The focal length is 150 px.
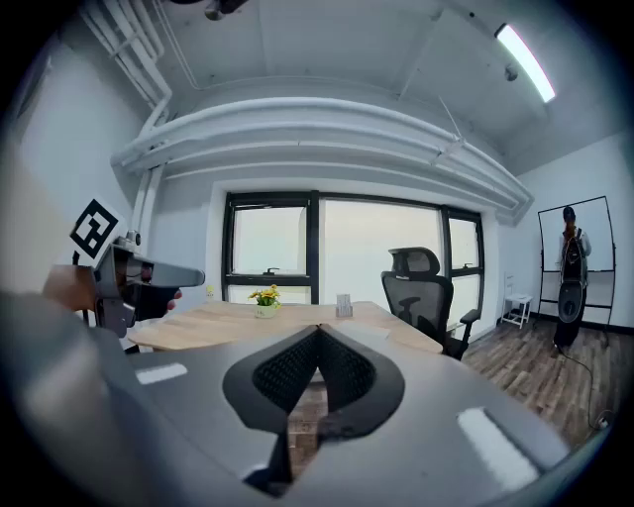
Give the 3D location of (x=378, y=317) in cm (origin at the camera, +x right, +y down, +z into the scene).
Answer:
(35.9, 39.8, 82.3)

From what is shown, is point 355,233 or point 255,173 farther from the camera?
point 355,233

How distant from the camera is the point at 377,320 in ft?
2.548

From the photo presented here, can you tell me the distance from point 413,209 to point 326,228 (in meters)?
1.087

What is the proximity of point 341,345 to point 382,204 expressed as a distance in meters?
1.726

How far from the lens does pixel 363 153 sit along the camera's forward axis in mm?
1159

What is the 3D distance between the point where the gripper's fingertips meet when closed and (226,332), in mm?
732

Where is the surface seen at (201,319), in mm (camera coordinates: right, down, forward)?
(-677, 391, 684)

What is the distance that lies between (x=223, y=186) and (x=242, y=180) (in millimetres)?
252

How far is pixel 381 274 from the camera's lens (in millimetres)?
1011

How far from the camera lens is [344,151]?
3.752 feet

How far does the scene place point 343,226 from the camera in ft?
4.956

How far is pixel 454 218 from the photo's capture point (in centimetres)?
154.4

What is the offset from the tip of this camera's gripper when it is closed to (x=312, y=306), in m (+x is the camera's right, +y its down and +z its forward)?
(-0.044, 0.358, 0.967)

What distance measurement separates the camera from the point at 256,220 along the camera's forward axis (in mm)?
1450

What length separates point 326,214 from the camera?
4.943ft

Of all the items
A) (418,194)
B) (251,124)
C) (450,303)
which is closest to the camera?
(450,303)

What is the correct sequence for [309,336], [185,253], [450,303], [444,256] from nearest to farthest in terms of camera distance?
[309,336] → [450,303] → [185,253] → [444,256]

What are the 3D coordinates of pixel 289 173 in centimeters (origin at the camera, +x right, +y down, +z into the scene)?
(-25.0, -65.8, 116.9)

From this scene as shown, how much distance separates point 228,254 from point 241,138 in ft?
3.466

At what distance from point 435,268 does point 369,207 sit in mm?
1059

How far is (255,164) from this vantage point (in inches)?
45.23

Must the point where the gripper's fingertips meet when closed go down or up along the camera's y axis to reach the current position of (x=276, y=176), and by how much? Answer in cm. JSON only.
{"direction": "up", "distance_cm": 68.4}

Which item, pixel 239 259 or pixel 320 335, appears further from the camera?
pixel 239 259

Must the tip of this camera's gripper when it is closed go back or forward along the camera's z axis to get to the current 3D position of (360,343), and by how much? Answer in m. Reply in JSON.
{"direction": "back", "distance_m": 0.028}

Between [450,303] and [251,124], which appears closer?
[450,303]

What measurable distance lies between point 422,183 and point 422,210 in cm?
43.8
